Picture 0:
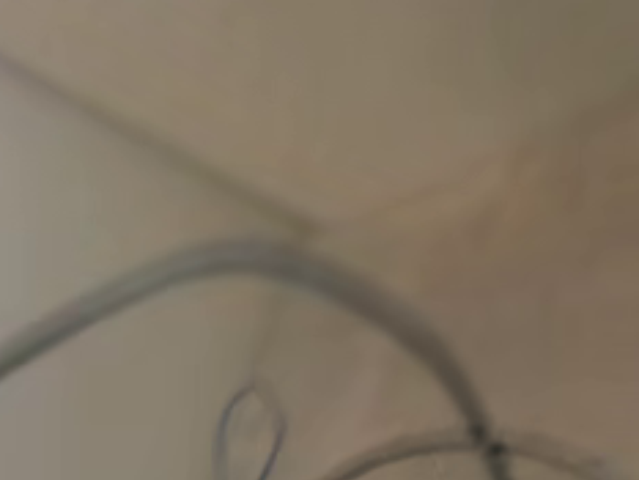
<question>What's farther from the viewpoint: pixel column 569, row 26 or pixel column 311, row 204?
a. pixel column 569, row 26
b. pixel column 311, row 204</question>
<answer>b. pixel column 311, row 204</answer>
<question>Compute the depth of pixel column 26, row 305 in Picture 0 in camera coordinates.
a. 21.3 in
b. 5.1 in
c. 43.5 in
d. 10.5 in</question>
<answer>c. 43.5 in</answer>
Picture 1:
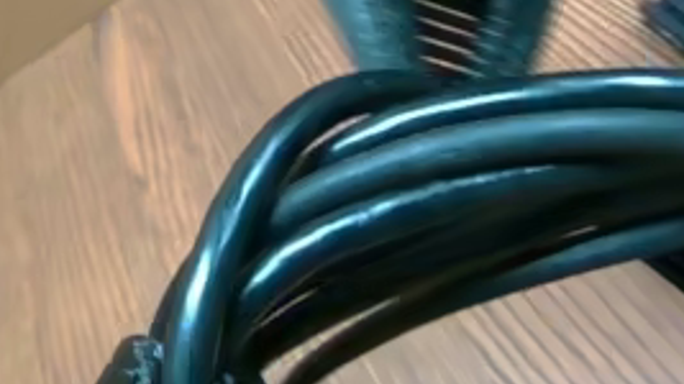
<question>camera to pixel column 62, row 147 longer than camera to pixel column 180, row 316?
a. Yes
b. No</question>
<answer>a. Yes</answer>
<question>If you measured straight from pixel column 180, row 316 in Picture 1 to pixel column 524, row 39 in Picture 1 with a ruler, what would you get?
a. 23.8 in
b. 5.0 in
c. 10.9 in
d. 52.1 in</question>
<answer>b. 5.0 in</answer>
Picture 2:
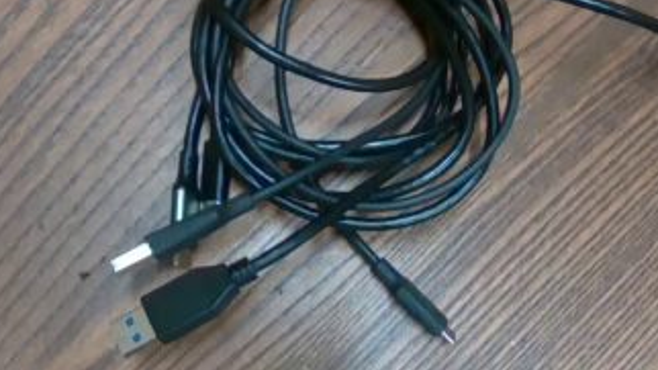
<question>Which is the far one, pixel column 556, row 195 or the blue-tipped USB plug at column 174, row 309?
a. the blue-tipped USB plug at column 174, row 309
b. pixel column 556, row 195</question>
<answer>b. pixel column 556, row 195</answer>
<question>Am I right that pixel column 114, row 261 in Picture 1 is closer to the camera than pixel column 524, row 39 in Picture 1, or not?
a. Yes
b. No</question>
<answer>b. No</answer>
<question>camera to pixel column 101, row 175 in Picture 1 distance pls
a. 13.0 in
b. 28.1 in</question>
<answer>b. 28.1 in</answer>
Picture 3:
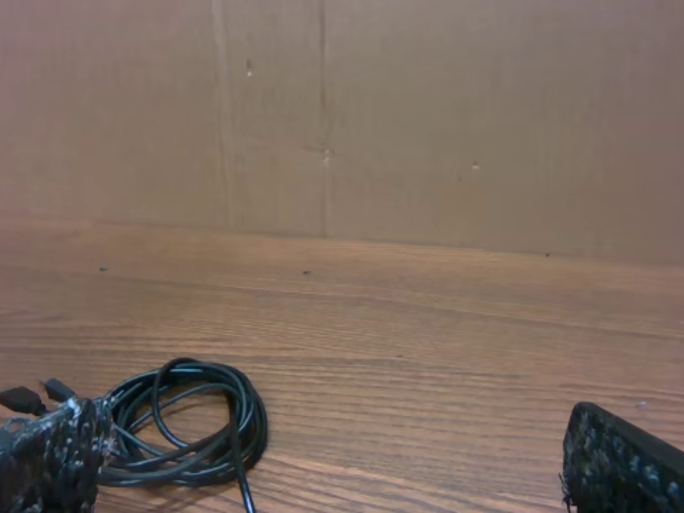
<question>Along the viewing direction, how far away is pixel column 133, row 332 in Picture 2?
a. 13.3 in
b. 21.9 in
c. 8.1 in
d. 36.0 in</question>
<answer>c. 8.1 in</answer>
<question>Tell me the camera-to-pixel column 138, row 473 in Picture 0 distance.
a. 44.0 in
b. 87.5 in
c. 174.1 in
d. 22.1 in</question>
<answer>a. 44.0 in</answer>
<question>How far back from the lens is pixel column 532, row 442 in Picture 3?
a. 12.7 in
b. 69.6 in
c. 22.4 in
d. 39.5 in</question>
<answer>a. 12.7 in</answer>
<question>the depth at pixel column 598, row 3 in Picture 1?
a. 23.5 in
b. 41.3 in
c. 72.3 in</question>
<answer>a. 23.5 in</answer>
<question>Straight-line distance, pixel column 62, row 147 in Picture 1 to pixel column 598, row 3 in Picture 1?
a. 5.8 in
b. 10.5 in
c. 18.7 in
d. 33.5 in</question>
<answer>c. 18.7 in</answer>
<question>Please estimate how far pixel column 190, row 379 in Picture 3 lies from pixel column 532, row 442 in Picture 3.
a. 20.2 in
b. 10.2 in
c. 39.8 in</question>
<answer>b. 10.2 in</answer>
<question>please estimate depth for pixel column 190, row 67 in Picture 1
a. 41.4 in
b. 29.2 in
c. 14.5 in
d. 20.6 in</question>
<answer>b. 29.2 in</answer>
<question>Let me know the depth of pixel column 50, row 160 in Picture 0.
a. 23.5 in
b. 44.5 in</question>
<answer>b. 44.5 in</answer>
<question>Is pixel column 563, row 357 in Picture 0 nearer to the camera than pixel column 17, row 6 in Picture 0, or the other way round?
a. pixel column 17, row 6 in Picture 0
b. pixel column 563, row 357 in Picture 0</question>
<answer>b. pixel column 563, row 357 in Picture 0</answer>
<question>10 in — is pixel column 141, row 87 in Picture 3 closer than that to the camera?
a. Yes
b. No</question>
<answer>b. No</answer>
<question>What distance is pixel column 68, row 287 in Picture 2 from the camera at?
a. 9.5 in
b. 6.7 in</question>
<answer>a. 9.5 in</answer>
